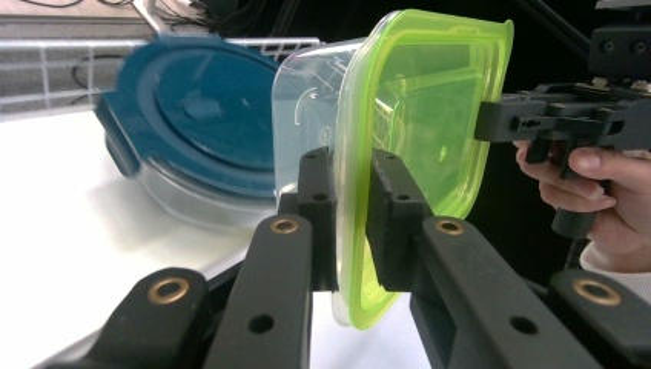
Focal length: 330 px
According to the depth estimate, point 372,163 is 10.2 cm from the camera.
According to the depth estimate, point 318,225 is 8.2 cm from the camera.
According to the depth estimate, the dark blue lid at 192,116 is 19.4 cm from the camera.
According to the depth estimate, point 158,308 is 5.4 cm from the camera.
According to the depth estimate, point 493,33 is 18.0 cm from the camera.
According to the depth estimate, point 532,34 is 96.8 cm from the camera.
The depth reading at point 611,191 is 23.5 cm.
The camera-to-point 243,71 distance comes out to 24.4 cm.
